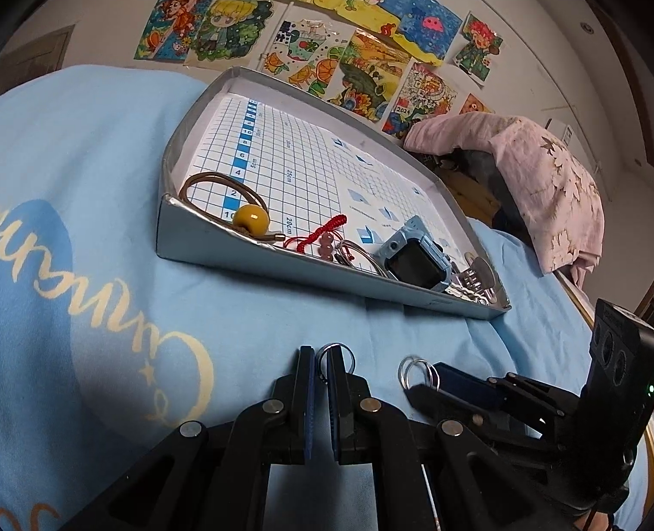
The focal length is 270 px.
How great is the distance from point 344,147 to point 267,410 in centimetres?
29.4

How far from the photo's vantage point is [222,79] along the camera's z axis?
194 mm

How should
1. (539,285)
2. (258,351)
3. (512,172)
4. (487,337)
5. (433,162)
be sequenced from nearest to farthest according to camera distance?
(258,351)
(487,337)
(539,285)
(512,172)
(433,162)

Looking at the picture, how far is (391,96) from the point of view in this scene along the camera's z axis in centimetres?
90.6

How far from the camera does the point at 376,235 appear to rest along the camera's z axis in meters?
0.213

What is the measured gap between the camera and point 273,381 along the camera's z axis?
0.095 meters

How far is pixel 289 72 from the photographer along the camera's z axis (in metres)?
0.795

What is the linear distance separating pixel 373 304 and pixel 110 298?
14.1 centimetres

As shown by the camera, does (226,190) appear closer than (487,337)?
Yes

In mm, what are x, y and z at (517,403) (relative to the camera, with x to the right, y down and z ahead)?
(123, 84, 119)

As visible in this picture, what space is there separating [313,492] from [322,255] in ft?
0.417

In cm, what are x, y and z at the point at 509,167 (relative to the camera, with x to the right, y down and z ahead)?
(44.4, -25.0, 50.6)

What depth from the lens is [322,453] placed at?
0.088 m

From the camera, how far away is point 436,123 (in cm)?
83.4

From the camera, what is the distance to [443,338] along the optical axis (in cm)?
18.3

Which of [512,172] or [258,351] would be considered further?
[512,172]

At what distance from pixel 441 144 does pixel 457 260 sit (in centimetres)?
66.4
